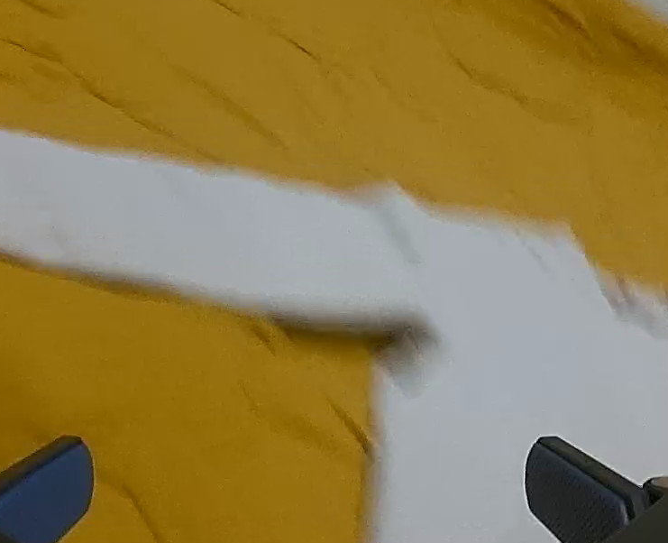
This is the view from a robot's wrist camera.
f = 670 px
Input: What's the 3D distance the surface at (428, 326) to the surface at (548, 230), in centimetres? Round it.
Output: ~27 centimetres
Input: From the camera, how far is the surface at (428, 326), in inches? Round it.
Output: Around 17 inches.
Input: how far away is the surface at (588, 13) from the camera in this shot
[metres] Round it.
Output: 1.47 metres from the camera.
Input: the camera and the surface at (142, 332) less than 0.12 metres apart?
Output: no
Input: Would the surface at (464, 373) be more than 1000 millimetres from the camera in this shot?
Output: no
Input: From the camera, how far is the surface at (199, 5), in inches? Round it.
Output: It's 26 inches away.
